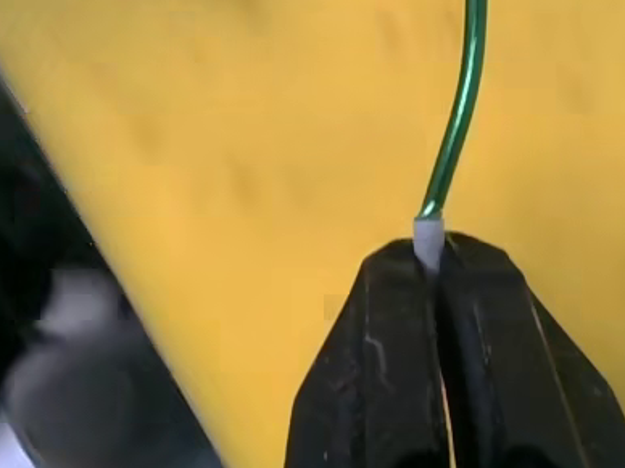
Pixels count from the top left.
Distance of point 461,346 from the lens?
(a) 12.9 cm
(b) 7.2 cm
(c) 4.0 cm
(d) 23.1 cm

(b) 7.2 cm

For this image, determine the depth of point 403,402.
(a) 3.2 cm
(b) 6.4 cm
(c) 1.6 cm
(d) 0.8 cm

(b) 6.4 cm

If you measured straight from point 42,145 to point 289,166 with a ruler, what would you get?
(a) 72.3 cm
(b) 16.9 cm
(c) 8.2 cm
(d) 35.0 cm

(c) 8.2 cm

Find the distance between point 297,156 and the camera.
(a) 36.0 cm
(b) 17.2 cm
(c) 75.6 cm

(b) 17.2 cm

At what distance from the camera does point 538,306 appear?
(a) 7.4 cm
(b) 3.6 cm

(a) 7.4 cm

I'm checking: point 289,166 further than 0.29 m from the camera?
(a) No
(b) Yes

(a) No

